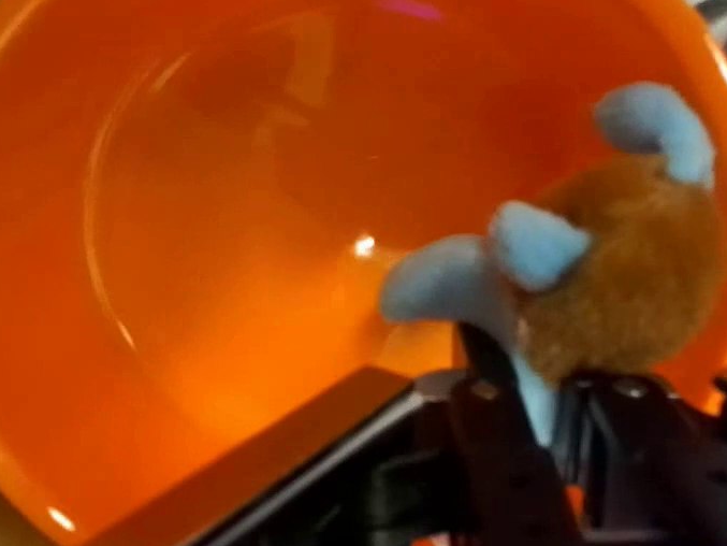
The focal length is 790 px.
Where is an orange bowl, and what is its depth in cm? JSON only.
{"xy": [295, 62], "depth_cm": 18.4}
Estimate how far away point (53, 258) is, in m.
0.188
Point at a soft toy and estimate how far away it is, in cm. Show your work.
Location: (586, 283)
Endpoints: (529, 203), (657, 362)
Size in pixels = sqrt((657 - 529)**2 + (362 - 203)**2) = 204 px
Actual size ~ 3.7 cm
Depth = focal length * actual size / size in pixels = 790 * 3.7 / 204 = 14.3 cm
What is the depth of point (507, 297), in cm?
15.0
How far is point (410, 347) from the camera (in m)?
0.213
